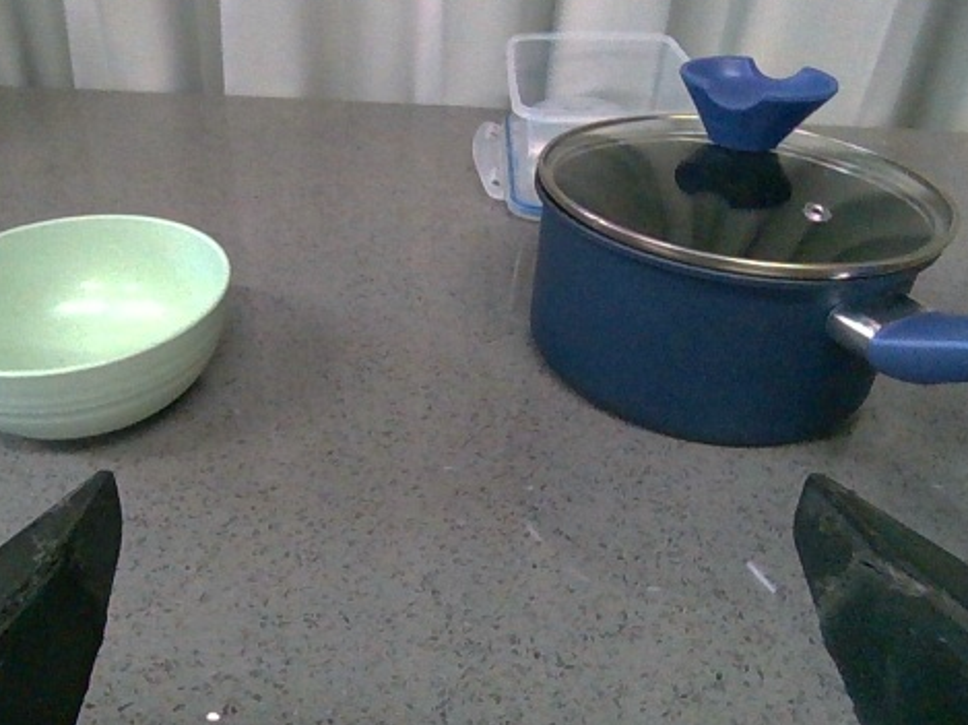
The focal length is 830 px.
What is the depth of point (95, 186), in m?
0.594
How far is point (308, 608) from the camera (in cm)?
27.8
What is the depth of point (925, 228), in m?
0.324
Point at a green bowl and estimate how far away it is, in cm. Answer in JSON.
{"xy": [62, 325], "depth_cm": 40.4}
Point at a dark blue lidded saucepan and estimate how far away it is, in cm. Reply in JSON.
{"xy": [733, 273], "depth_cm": 30.2}
